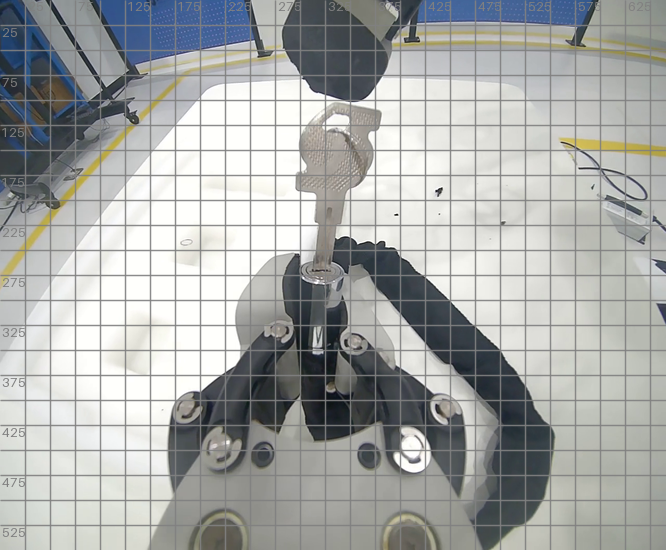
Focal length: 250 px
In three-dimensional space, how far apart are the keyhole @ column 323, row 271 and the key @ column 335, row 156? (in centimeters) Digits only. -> 4
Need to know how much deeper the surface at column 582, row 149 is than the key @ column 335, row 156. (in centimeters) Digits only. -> 110
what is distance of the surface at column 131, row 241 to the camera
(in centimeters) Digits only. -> 23
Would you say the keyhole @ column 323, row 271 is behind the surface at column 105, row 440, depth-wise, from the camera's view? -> No
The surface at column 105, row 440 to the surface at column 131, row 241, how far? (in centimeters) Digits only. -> 17
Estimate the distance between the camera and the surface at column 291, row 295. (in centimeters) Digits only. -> 10
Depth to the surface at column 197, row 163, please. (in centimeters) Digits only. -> 29
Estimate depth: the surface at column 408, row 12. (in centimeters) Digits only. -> 8
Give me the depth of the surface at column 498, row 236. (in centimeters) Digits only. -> 24
